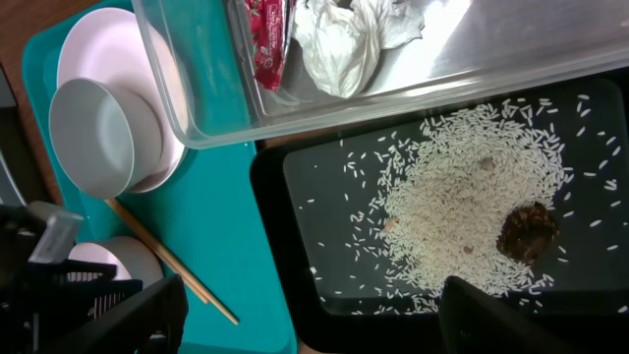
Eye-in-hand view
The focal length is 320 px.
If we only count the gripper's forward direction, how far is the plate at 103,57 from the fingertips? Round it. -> 29 cm more.
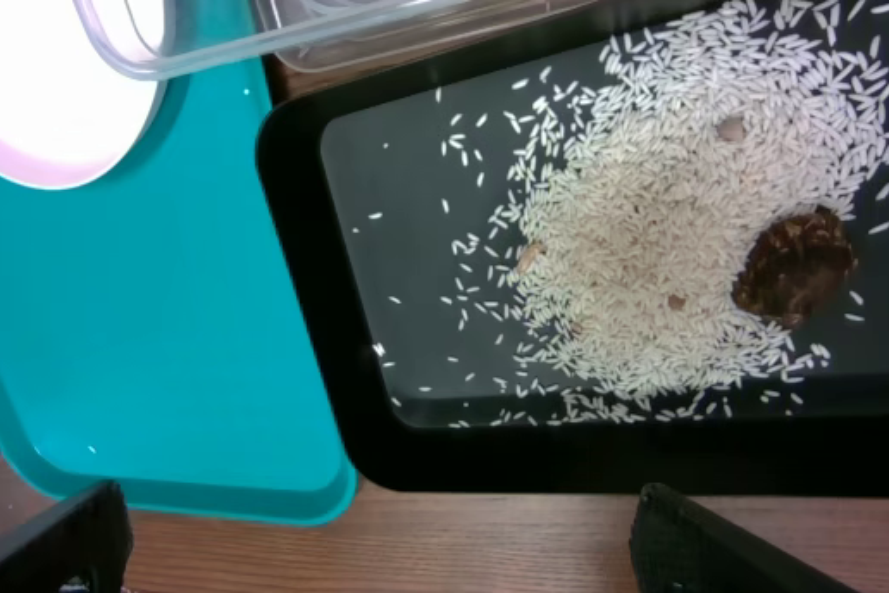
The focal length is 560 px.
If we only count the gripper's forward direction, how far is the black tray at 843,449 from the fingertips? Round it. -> 11 cm more.
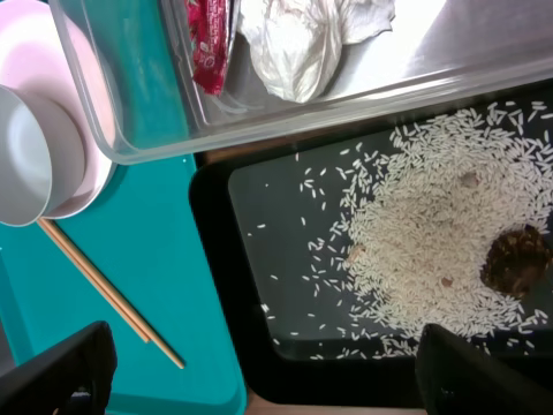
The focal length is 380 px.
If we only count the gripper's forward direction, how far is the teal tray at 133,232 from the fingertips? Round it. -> 23 cm more.
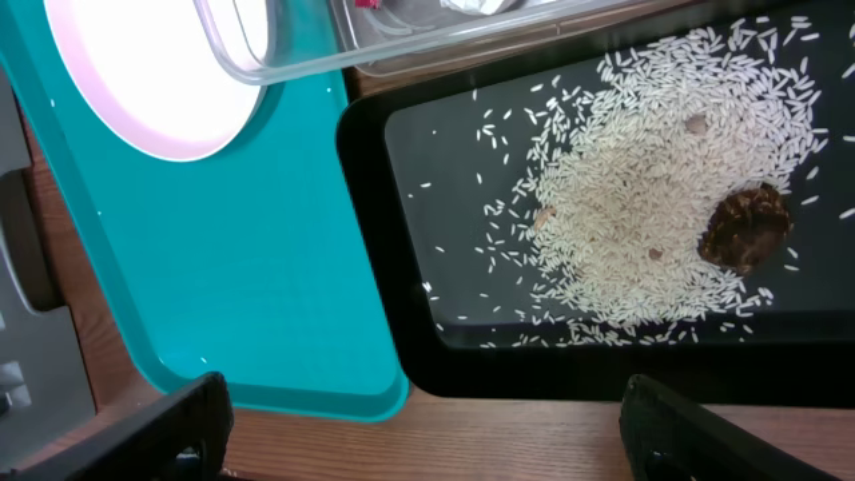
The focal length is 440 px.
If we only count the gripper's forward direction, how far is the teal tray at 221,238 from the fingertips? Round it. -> 25 cm more.
